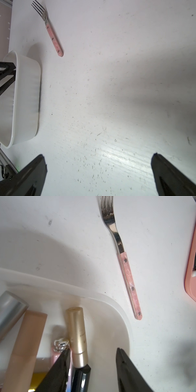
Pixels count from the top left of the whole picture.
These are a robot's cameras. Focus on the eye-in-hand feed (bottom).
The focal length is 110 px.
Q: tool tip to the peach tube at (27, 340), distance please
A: 6.0 centimeters
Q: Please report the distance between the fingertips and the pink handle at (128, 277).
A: 12.4 centimeters
